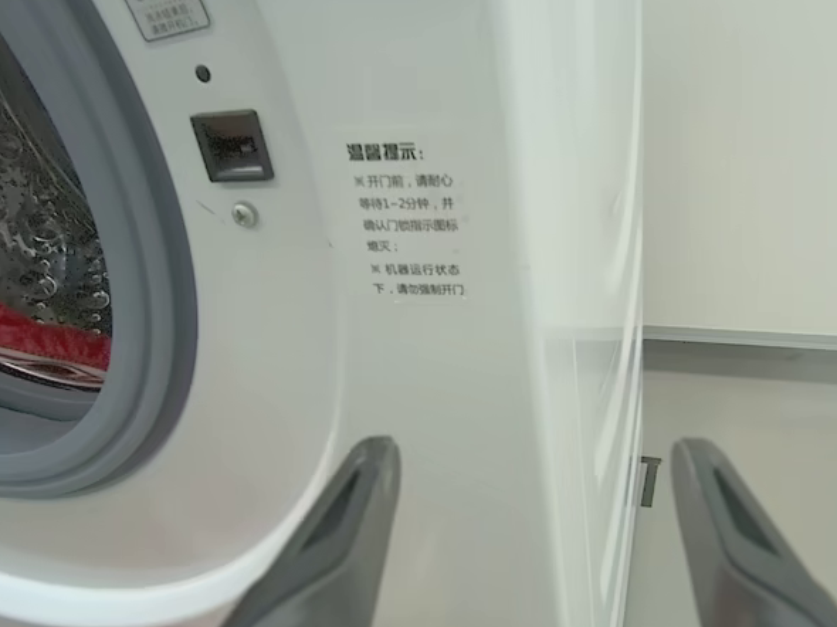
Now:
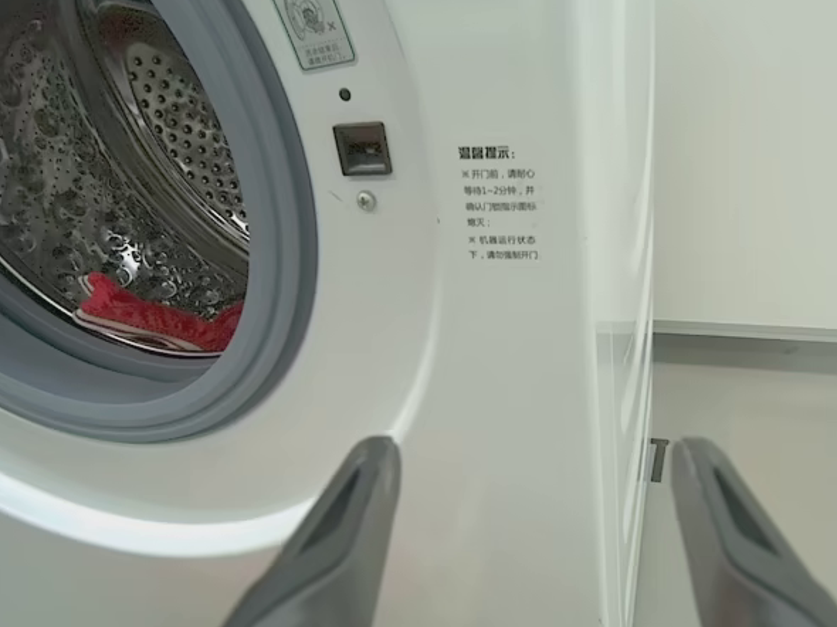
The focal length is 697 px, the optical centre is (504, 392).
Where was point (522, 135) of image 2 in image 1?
[432, 132]
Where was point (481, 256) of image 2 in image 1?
[390, 290]
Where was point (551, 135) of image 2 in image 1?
[474, 134]
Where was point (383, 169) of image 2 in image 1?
[262, 173]
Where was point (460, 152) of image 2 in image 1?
[350, 151]
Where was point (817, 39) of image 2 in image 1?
[825, 18]
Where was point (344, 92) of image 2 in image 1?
[201, 71]
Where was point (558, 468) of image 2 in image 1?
[506, 547]
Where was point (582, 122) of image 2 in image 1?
[513, 108]
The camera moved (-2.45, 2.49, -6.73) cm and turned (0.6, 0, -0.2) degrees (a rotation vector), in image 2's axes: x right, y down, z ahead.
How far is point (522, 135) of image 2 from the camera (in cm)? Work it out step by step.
Match in image 1: (432, 132)
Lens distortion: small
Without the rotation = (432, 132) rotated by (-0.6, 0, 0.2) degrees = (433, 140)
Shift in x = 433 - 522 = -89 px
Pixels from centre = 433 - 504 = -71 px
Depth = (focal length × move right - pixels from centre × move ahead) / shift = (697 × (-2.45) - (-71) × (-6.73)) / (-89) = (-1707.65 - 477.83) / (-89) = -2185.48 / (-89) = 24.6 cm
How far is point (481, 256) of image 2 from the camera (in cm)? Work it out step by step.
Match in image 1: (390, 290)
Lens distortion: small
Without the rotation = (390, 290) rotated by (-0.6, 0, 0.2) degrees = (391, 297)
Shift in x = 391 - 481 = -90 px
Pixels from centre = 391 - 504 = -113 px
Depth = (focal length × move right - pixels from centre × move ahead) / shift = (697 × (-2.45) - (-113) × (-6.73)) / (-90) = (-1707.65 - 760.49) / (-90) = -2468.14 / (-90) = 27.4 cm
